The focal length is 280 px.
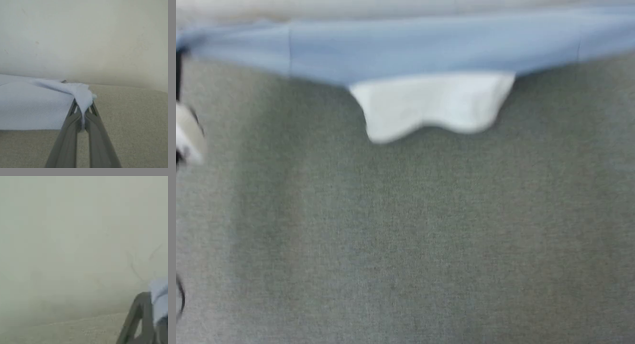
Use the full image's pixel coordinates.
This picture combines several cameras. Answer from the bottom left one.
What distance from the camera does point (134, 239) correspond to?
0.406 meters

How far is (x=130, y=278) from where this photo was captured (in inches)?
17.93

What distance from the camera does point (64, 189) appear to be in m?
0.375

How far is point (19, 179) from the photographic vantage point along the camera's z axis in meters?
0.378

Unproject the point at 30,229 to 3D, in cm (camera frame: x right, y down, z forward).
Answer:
(-7.0, -4.2, 42.3)

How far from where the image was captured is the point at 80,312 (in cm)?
52.3

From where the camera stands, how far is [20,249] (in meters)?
0.451

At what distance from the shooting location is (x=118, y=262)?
43.8 centimetres

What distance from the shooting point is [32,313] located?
54.2cm

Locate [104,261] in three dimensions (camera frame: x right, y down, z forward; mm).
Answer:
(31, 3, 440)

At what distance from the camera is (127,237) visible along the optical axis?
15.99 inches

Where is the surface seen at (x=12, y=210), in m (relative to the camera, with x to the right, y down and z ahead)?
(-0.090, -0.065, 0.409)
